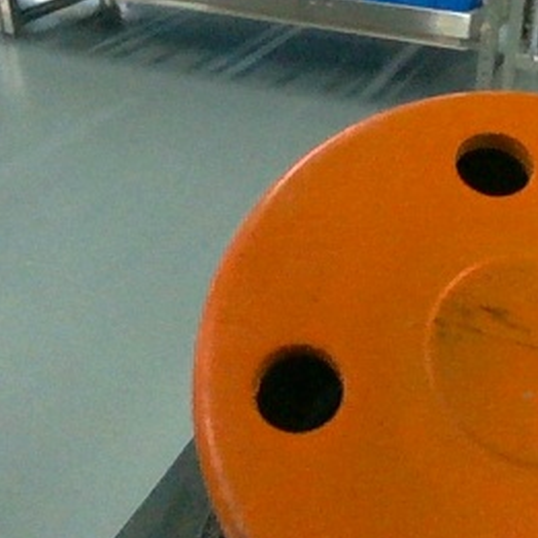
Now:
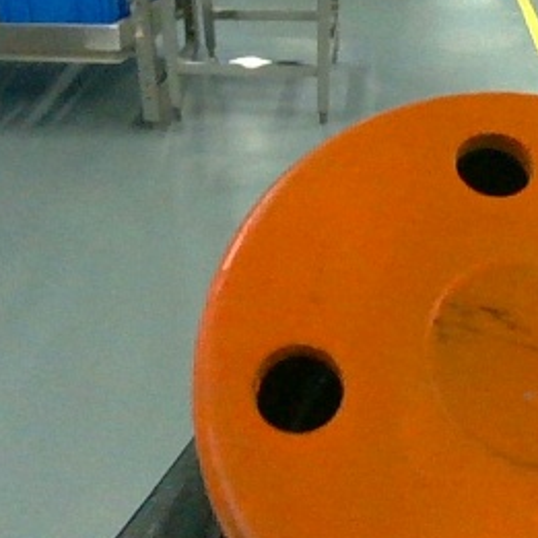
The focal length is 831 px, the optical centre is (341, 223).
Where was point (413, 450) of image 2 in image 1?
moved
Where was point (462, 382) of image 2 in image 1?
moved
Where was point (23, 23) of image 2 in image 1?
[383, 3]
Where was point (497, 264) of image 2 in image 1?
moved
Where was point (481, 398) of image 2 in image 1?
moved
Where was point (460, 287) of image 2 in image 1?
moved
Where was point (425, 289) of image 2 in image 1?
moved
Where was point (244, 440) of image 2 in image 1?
on the gripper
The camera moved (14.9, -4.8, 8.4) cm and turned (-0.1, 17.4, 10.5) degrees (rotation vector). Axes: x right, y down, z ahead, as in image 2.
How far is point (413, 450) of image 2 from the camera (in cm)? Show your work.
Match in image 1: it moved, so can't triangulate
Depth ≈ 8.0 cm
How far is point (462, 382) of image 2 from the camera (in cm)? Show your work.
Match in image 1: it moved, so can't triangulate
Depth ≈ 8.2 cm
